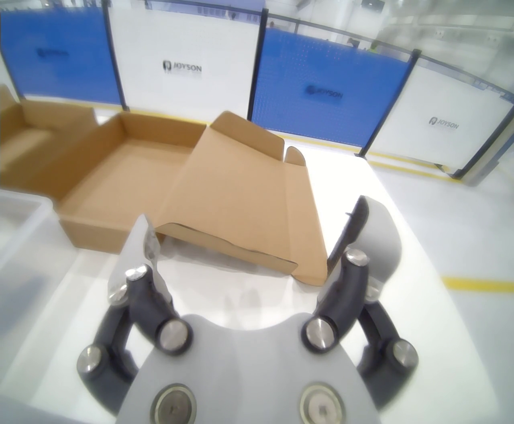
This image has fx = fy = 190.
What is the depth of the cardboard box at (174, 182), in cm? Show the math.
Physical size ~ 48.3 cm
Endpoints: (52, 163), (315, 205)
Size in the image = sqrt((315 - 52)**2 + (205 - 163)**2) = 266 px
Depth = focal length * physical size / size in the image = 190 * 48.3 / 266 = 34.5 cm
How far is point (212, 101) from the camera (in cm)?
219.0
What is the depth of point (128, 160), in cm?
42.5
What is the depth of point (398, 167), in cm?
244.8
